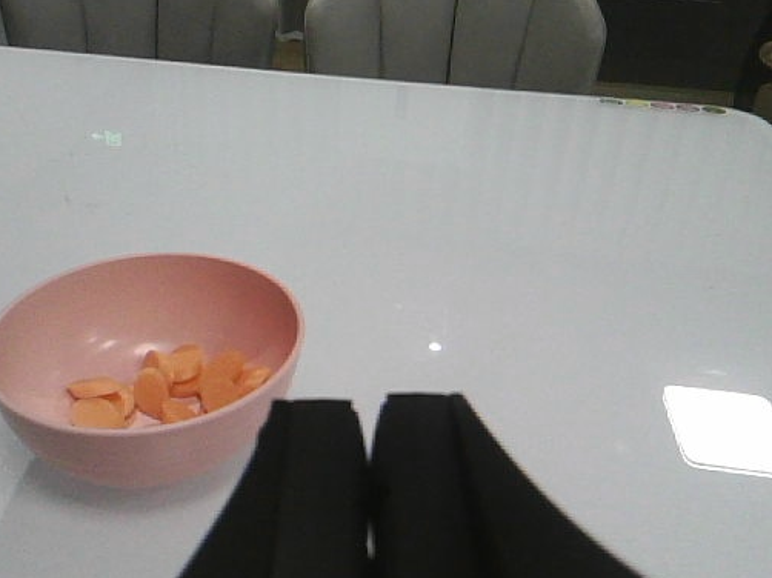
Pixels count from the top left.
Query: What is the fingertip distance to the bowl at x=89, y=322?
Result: 29.0 cm
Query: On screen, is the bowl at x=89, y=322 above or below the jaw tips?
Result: above
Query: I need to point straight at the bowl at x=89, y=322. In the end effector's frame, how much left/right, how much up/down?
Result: left: 13.4 cm, down: 9.5 cm
